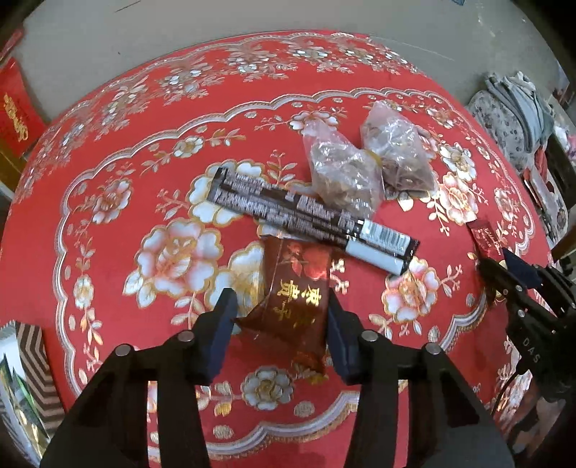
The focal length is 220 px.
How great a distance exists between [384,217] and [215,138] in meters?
0.156

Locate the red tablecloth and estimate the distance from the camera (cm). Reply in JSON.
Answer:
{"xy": [144, 324], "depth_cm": 11.8}

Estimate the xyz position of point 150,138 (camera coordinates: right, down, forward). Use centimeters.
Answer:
(-13.0, -10.0, 18.5)

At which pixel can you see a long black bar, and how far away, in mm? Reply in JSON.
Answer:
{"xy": [309, 216], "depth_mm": 131}

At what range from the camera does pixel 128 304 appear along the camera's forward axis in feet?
0.401

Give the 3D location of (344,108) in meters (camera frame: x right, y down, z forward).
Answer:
(0.072, -0.137, 0.202)

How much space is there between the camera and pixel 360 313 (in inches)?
4.86

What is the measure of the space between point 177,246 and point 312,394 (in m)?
0.127

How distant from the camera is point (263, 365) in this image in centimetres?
11.2

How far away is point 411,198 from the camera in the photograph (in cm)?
15.7

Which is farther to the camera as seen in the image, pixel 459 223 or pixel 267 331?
pixel 459 223

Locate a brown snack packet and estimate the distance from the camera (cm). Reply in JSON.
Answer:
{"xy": [291, 306], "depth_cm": 10.0}

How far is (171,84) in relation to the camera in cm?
23.4

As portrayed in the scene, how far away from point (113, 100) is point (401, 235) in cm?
41.9

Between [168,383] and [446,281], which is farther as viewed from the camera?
[446,281]

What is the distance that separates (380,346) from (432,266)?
0.103 meters

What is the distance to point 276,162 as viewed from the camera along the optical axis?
0.168 m

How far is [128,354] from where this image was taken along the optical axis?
60 millimetres

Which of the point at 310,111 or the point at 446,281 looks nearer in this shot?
the point at 446,281

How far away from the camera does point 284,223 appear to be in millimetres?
136
